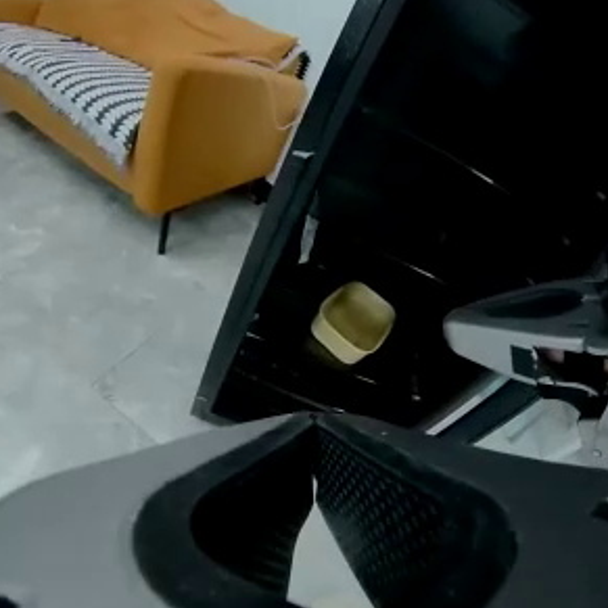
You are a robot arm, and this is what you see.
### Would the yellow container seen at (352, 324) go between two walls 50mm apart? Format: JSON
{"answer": false}

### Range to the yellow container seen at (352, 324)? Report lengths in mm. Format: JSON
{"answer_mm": 542}

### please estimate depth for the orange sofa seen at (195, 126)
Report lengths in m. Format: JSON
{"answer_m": 0.672}

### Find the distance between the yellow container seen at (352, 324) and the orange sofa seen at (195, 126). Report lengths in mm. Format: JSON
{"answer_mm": 557}

